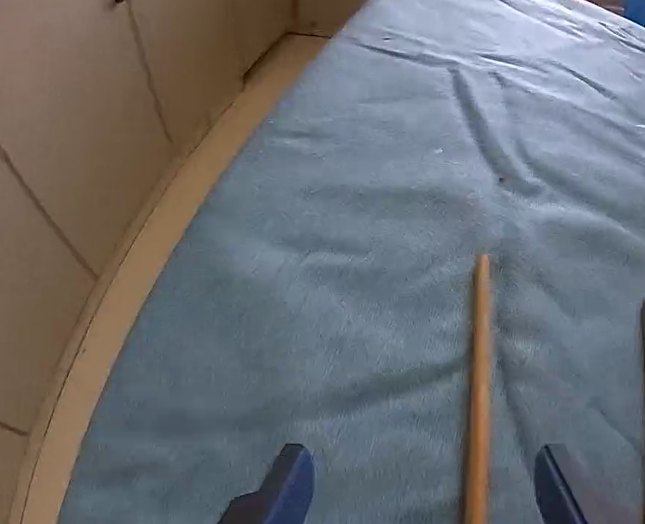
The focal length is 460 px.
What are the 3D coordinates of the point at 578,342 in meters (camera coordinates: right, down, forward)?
(0.111, 0.033, 0.174)

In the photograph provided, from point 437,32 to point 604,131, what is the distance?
5.57 inches

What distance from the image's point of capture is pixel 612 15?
0.356 meters

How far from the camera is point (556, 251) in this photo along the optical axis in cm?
19.9

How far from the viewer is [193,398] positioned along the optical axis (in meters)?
0.167

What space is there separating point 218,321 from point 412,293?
8.2cm

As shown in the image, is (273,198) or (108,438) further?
(273,198)

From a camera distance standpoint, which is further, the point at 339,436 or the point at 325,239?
the point at 325,239

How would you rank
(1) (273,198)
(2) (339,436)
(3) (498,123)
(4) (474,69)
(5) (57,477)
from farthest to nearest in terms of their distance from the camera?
(5) (57,477) → (4) (474,69) → (3) (498,123) → (1) (273,198) → (2) (339,436)

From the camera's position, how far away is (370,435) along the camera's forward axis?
0.158 m

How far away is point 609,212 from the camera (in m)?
0.212

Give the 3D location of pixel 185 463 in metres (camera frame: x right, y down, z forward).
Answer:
(-0.055, 0.072, 0.154)

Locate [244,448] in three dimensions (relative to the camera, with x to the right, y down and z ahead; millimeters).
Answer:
(-31, 67, 157)

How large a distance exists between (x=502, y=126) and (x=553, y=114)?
0.045 m

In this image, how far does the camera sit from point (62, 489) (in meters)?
0.812

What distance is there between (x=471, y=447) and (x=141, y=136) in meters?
1.075

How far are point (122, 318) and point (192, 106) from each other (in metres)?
0.590

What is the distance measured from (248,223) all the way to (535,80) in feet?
0.718

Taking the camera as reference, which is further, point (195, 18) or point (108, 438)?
point (195, 18)

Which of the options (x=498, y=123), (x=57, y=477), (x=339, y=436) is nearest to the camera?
(x=339, y=436)

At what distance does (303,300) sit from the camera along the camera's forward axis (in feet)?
0.618

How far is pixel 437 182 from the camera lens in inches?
8.73

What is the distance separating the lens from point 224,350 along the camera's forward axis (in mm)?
178
